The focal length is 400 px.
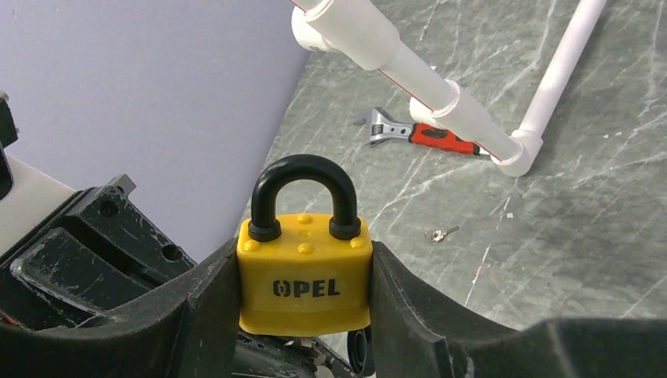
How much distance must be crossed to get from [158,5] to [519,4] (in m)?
0.554

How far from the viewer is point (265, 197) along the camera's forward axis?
12.2cm

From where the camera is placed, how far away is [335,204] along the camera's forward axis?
0.127 metres

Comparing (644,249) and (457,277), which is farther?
(457,277)

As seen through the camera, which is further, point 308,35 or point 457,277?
point 457,277

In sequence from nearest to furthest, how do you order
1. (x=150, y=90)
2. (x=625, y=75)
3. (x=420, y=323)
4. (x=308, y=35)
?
(x=420, y=323), (x=308, y=35), (x=625, y=75), (x=150, y=90)

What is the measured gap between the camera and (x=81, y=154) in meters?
0.637

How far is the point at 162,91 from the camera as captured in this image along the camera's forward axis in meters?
0.693

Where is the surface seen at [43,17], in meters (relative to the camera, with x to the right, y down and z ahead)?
(-0.423, -0.249, 0.569)

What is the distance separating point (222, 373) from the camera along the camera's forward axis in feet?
0.351

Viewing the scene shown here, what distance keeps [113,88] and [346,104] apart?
390 mm

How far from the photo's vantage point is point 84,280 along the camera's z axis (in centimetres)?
15.2

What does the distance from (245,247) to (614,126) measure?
16.98 inches

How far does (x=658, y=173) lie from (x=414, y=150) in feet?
0.902

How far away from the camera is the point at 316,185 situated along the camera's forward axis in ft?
2.280

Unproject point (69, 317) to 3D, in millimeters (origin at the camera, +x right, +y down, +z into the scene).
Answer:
(-107, 52, 155)

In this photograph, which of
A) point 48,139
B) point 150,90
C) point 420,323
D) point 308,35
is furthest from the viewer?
point 150,90

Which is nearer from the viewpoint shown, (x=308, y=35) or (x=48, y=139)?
(x=308, y=35)

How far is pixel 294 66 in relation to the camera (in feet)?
2.775

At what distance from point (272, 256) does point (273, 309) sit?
20mm

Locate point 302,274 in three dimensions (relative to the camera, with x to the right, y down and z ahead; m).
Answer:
(-0.010, 0.027, 0.125)

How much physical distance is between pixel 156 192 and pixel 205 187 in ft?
0.308

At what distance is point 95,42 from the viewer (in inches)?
24.21
